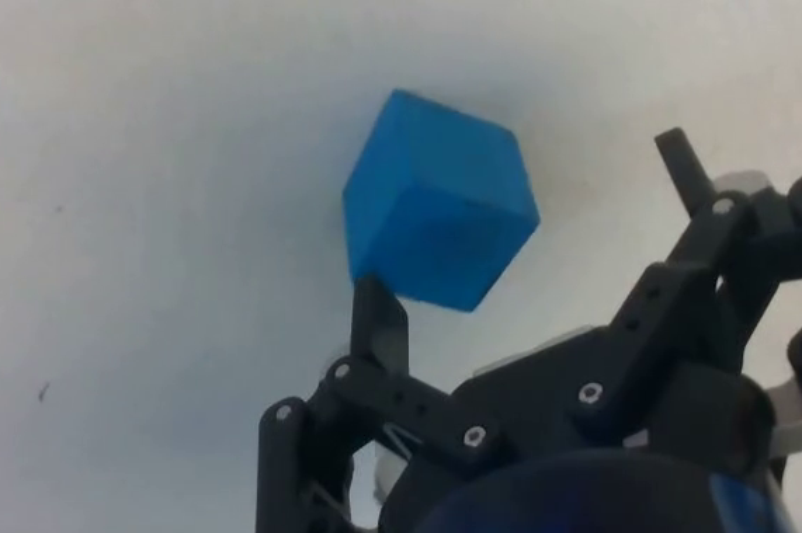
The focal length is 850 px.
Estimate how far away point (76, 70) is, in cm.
27.8
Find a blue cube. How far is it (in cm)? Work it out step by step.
Position in the image: (441, 219)
Edges: (407, 298), (474, 116)
Span in pixels = √((474 - 407)² + (298 - 116)²) = 194 px
Physical span ≈ 6.7 cm
Depth = focal length · physical span / span in pixels = 850 · 6.7 / 194 = 29.4 cm
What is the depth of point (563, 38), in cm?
28.7
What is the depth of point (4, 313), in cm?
35.9
